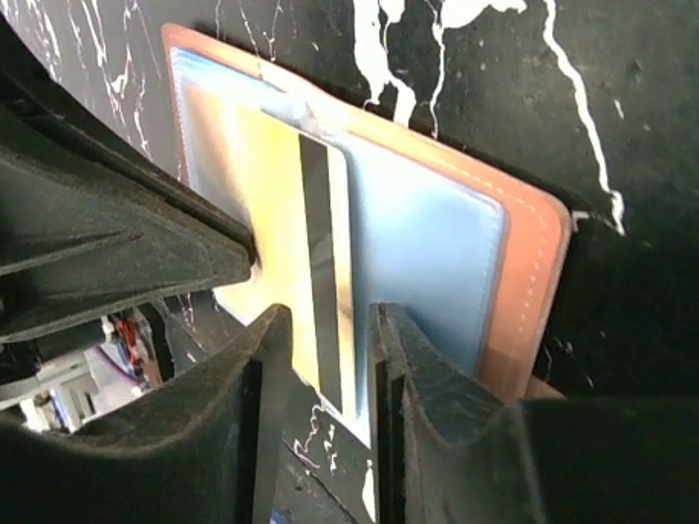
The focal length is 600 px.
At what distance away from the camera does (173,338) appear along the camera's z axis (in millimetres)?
372

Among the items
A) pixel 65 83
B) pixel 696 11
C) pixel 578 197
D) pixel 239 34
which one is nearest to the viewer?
pixel 696 11

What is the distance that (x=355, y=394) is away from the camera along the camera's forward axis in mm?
174

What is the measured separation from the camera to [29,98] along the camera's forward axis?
6.50 inches

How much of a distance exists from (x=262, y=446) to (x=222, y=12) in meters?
0.135

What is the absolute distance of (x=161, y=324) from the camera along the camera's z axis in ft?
1.261

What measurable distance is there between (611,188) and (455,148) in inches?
1.35

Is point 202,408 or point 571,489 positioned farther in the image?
point 202,408

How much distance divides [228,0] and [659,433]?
171mm

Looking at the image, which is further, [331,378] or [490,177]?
[331,378]

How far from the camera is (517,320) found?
116 millimetres

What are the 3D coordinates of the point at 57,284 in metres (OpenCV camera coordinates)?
(-0.088, 0.007, 0.183)

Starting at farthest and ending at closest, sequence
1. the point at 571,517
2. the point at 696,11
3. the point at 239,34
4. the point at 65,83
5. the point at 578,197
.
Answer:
the point at 65,83 > the point at 239,34 > the point at 578,197 > the point at 696,11 > the point at 571,517

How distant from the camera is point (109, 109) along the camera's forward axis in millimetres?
306

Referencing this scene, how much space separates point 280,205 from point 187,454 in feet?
0.410

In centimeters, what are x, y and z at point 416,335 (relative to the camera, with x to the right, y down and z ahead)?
(1.3, 1.4, 11.6)

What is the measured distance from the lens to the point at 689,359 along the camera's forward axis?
0.095m

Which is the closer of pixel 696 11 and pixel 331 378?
pixel 696 11

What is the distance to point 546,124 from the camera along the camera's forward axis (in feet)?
0.331

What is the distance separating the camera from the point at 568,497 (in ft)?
0.103

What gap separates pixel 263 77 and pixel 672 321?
0.392ft

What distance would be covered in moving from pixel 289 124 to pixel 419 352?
0.250ft

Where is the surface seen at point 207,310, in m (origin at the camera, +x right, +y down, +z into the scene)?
(-0.067, 0.023, 0.287)
